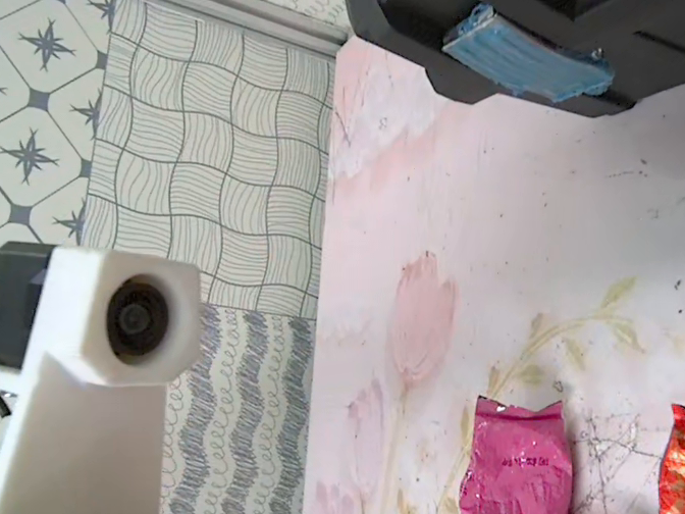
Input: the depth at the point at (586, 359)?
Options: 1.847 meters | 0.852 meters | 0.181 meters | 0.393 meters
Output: 0.393 meters
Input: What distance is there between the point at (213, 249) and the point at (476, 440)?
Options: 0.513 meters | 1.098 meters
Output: 0.513 meters
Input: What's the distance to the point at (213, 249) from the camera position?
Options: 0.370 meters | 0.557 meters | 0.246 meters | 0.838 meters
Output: 0.838 meters
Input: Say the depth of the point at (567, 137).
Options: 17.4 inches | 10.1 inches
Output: 17.4 inches
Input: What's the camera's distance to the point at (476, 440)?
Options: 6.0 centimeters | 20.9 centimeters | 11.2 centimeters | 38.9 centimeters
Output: 38.9 centimeters
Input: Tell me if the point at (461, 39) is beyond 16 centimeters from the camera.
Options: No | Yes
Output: Yes
